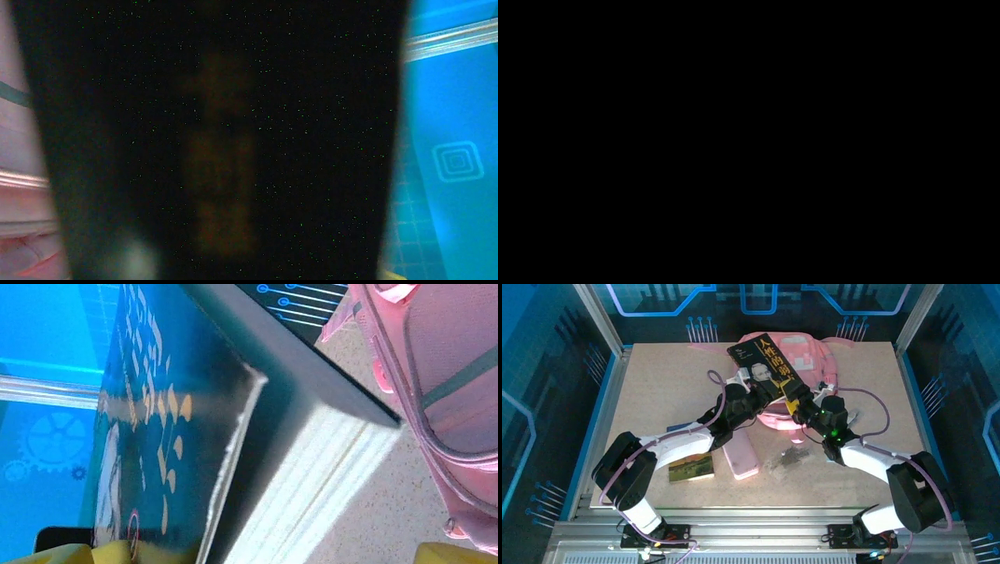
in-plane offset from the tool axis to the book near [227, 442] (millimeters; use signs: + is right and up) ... (-4, 45)
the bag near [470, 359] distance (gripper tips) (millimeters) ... 168
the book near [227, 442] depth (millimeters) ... 56
